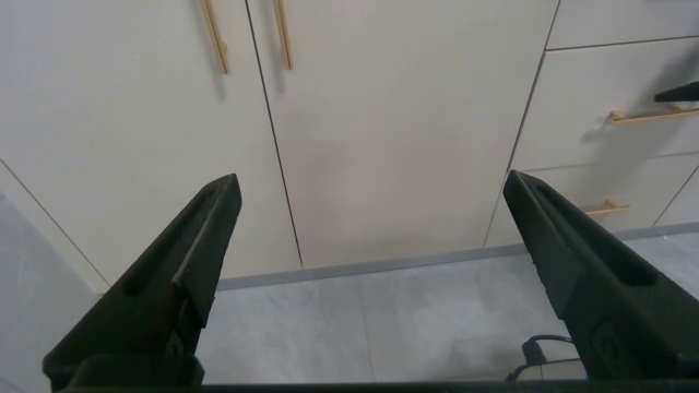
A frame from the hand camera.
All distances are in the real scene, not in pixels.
Compute the norm of the vector from the point at (316, 322) to the point at (294, 23).
The point at (316, 322) and the point at (294, 23) are 640 mm apart.
how far apart the point at (616, 163) and the point at (476, 373)
Measured point to point, the point at (616, 163) and the point at (476, 373) are 509 mm apart.
distance camera the point at (294, 23)
The point at (294, 23) is at a depth of 448 mm.
In the actual world, the point at (284, 154) is how far from the point at (247, 366)?
The distance separating the point at (284, 154) and the point at (247, 366) is roughly 485 mm.
Say the depth of the point at (616, 163).
The photo places the point at (616, 163) at a depth of 697 mm.
Looking at this photo, would you say the point at (316, 322) is nearer to the camera than the point at (284, 154)?
no
Tell me the distance from the camera to the point at (480, 254).
The point at (480, 254) has a depth from the camera of 922 mm.
